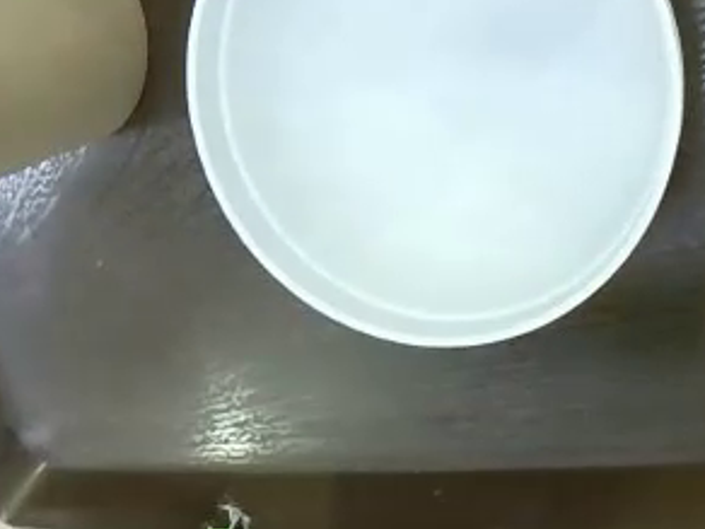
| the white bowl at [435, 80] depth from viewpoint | 22.8 centimetres |
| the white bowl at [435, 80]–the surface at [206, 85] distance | 6.0 centimetres |
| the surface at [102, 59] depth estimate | 26.1 centimetres |
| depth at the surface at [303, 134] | 23.4 centimetres |
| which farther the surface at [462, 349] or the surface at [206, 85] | The surface at [462, 349] |
